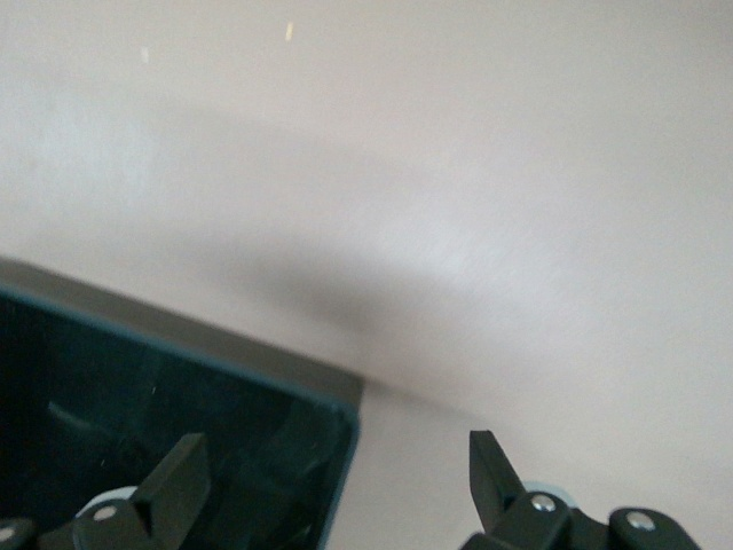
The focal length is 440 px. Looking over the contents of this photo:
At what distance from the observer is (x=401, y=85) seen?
1.053 feet

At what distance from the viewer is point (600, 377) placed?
12.02 inches

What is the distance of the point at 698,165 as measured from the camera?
300 mm

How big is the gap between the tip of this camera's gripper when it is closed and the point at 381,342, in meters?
0.159

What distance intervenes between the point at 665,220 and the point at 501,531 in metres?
0.289

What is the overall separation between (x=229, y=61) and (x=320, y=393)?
0.844 feet

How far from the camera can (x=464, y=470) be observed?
31.5cm

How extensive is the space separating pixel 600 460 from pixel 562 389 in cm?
5.5

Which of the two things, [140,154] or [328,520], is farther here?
[140,154]

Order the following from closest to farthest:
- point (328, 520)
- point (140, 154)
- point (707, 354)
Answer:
1. point (328, 520)
2. point (707, 354)
3. point (140, 154)

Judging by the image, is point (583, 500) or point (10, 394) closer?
point (583, 500)

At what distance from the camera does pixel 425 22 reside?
0.320m

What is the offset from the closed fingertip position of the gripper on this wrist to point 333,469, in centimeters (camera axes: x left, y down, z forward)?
(1.5, 8.0, 15.8)

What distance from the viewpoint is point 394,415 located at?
0.320 m

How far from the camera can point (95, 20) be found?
0.345 metres

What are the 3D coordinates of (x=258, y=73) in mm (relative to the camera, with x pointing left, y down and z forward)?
(84, -153, 332)

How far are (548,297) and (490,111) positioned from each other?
138mm

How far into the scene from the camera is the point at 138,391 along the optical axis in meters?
0.337

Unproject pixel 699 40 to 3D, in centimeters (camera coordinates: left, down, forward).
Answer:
(-22.6, -16.2, 30.1)

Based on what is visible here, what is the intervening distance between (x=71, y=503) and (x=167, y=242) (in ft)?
0.712

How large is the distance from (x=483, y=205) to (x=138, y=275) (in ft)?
0.871

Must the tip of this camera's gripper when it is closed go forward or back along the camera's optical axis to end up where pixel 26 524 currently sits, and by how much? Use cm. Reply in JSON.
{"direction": "back", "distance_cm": 6.5}

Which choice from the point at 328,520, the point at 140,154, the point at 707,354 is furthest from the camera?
the point at 140,154

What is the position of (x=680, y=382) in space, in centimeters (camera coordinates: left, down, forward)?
(-21.3, 7.2, 30.0)

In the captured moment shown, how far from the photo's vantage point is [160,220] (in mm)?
339

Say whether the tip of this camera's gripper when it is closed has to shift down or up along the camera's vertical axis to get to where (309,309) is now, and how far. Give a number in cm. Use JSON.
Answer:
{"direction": "up", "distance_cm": 3.5}
